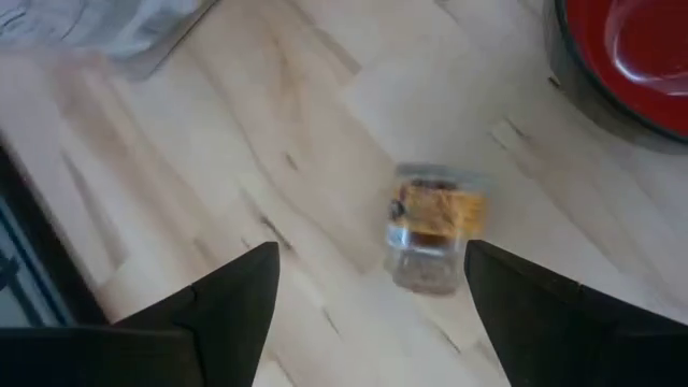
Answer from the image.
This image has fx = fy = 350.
From the lens, the small jar @ (432, 228) is about 0.150 m away.
The scene depth at the table @ (215, 161) is 0.222 m.
Out of the spot at pixel (287, 223) and the spot at pixel (600, 181), the one further from the camera is the spot at pixel (287, 223).
In camera coordinates, the spot at pixel (377, 224) has a depth of 0.192 m.
The distance separating the table @ (215, 161) and the small jar @ (432, 228) is roughly 0.145 m.
